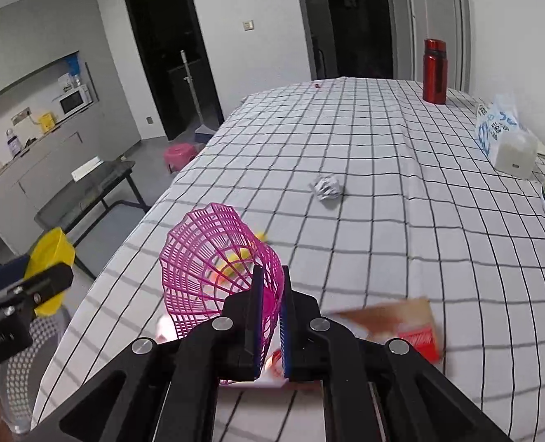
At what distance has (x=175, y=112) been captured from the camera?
2.683 m

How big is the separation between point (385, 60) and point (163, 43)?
277.9cm

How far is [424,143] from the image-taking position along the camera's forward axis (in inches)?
15.13

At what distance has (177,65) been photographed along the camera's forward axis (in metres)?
2.517

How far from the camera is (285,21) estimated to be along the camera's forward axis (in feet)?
5.124

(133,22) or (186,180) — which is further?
(133,22)

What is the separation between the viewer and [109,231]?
63.36 inches

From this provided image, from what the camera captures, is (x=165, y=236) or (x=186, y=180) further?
(x=186, y=180)

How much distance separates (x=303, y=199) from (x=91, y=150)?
9.082 feet

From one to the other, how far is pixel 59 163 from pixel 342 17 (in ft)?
11.928

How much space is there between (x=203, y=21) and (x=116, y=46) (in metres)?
1.201

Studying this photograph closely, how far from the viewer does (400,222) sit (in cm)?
25.9

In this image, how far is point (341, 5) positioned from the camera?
2.242 meters

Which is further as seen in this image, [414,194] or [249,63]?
[249,63]

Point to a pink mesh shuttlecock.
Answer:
(218, 265)

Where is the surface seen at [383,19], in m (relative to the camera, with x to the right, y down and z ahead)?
(1.404, -2.519, 2.200)

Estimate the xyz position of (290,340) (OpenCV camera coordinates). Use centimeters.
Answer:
(0.5, 3.7, 7.2)

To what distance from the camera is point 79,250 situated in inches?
59.67
